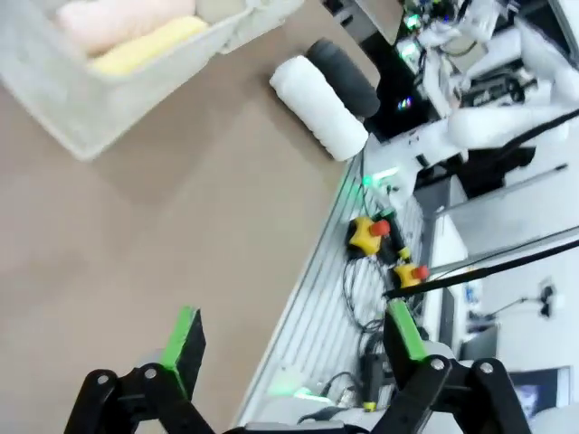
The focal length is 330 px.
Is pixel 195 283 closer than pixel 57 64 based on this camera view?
No

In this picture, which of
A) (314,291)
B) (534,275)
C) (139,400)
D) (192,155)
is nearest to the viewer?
(139,400)

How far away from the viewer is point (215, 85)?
476mm

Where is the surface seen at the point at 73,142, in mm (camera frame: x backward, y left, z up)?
(-297, 235, 87)

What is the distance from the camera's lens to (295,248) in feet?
1.63

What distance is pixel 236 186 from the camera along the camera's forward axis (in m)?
0.45

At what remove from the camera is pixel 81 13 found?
26.5cm

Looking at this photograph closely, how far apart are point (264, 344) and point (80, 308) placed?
0.23 meters

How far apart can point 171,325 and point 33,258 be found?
165 mm

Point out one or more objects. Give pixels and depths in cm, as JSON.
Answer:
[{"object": "yellow towel", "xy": [146, 47], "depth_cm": 31.8}, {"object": "pink towel", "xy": [122, 20], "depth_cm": 31.3}]

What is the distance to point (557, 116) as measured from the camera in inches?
23.51

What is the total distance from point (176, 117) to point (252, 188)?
0.486 feet

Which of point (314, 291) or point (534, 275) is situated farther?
point (534, 275)

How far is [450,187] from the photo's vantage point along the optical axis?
8.563 ft

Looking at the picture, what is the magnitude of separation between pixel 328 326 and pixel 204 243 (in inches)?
16.67

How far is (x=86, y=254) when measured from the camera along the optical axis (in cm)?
29.0

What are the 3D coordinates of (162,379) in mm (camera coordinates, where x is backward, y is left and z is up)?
(-93, 41, -51)

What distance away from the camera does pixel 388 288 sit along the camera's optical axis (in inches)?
35.95
